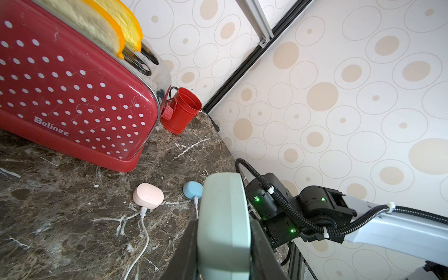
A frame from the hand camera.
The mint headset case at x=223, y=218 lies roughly two centimetres from the fingertips.
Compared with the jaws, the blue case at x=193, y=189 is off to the left.
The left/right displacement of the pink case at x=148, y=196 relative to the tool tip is fifteen centimetres to the left.
